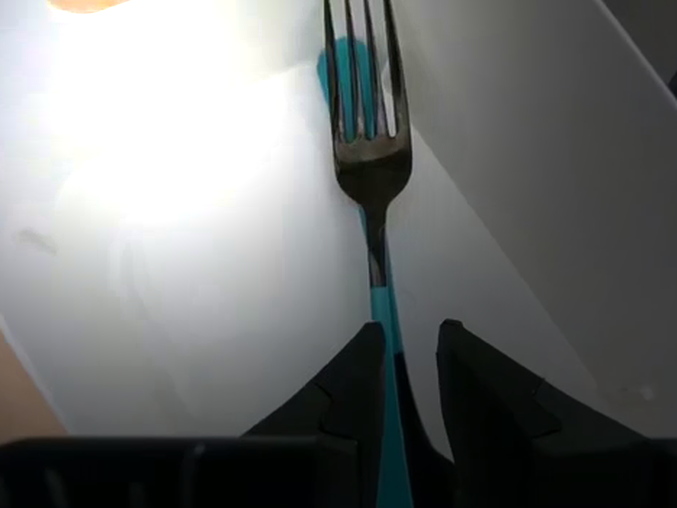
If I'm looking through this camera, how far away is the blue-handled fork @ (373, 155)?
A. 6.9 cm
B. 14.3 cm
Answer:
B. 14.3 cm
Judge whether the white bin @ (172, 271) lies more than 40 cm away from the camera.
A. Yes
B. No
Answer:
B. No
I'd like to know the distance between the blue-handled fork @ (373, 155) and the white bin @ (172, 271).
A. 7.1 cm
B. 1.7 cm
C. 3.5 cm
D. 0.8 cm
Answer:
A. 7.1 cm
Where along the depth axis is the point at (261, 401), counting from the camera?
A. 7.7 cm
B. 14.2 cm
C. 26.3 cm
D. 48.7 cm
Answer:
B. 14.2 cm
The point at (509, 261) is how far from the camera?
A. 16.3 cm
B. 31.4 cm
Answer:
A. 16.3 cm
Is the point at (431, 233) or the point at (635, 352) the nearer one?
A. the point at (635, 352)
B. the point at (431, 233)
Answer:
A. the point at (635, 352)
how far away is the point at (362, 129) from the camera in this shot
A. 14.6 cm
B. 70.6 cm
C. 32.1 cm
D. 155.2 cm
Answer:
A. 14.6 cm
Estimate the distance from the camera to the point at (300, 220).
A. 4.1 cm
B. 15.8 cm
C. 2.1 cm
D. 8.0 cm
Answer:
B. 15.8 cm
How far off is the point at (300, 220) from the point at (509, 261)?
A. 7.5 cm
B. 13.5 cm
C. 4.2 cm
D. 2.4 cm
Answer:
A. 7.5 cm
